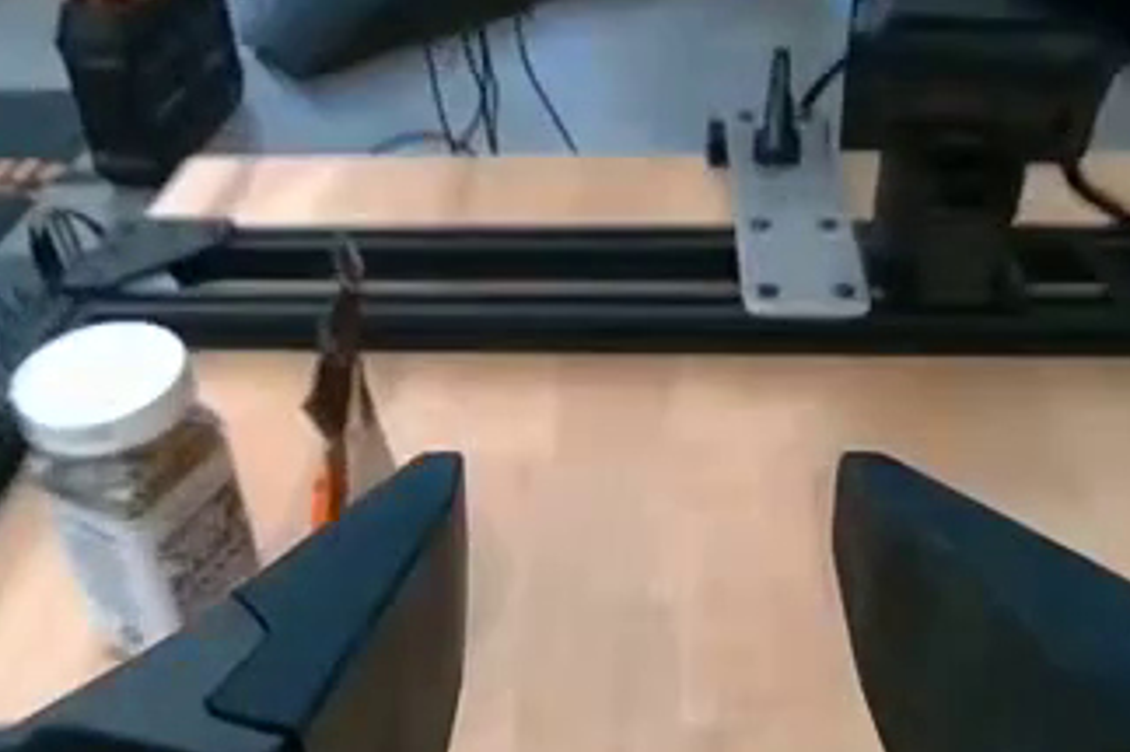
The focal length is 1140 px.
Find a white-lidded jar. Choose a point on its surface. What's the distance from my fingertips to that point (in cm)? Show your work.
Where the fingertips would meet: pixel (650, 522), depth ≈ 11.0 cm
White-lidded jar: pixel (120, 428), depth ≈ 29.2 cm
Ahead = object depth - fingertip depth = 29.2 - 11.0 = 18.2 cm
Right of the fingertips ≈ -12.0 cm
Down from the fingertips ≈ 0.8 cm
Total distance = √(ahead² + right² + down²) = √(18.2² + (-12.0)² + 0.8²) = 21.8 cm
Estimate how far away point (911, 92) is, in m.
0.406
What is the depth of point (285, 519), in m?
0.401
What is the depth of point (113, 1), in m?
2.280
